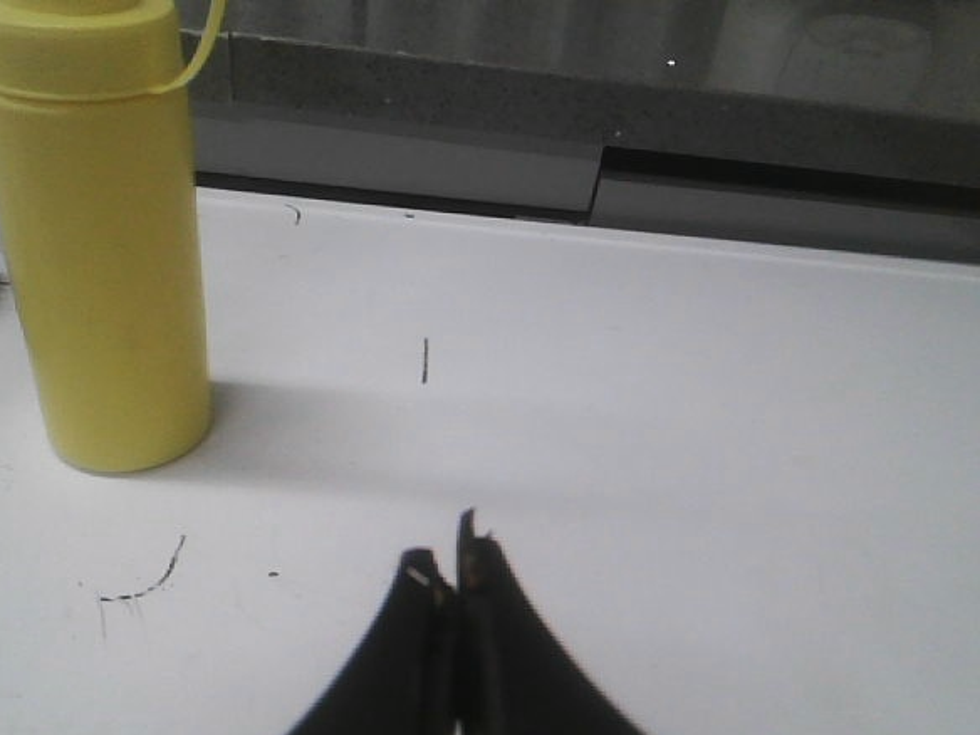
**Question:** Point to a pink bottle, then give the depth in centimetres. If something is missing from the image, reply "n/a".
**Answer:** n/a

**Question:** Alignment to the bottle at pixel (x=94, y=234), two components please: lateral and vertical. If something is missing from the image, reply "n/a".
**Answer:** left 10.8 cm, up 2.5 cm

